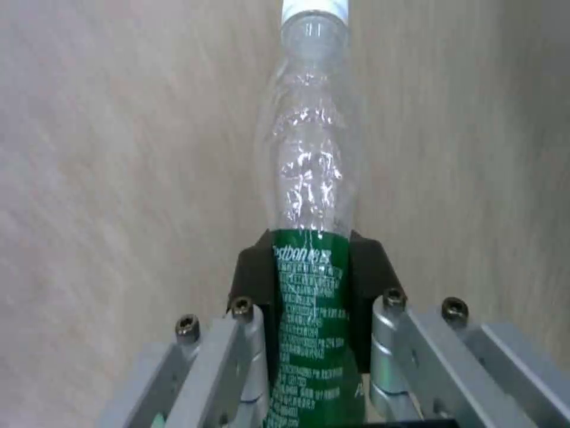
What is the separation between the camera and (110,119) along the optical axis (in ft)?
0.80

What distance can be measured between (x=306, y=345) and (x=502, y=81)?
0.763 feet

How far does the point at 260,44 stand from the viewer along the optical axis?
25.1 cm

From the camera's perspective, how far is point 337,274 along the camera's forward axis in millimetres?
108

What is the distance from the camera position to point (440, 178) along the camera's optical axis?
0.691ft

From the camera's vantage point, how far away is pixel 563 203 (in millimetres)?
200

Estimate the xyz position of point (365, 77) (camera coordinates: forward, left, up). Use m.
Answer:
(0.236, -0.066, 0.080)

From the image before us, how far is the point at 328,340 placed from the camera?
0.10 metres

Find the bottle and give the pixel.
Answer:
(309, 196)

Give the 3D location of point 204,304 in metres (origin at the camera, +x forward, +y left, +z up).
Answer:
(0.200, 0.055, -0.048)

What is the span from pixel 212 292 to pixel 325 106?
4.98 inches

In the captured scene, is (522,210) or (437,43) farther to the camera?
(437,43)

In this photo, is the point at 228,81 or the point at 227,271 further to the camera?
the point at 228,81

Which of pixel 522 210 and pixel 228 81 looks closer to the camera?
pixel 522 210

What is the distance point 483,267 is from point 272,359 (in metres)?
0.17

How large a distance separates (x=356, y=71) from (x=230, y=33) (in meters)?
0.11

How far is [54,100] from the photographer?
251mm

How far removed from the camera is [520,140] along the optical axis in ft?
0.70
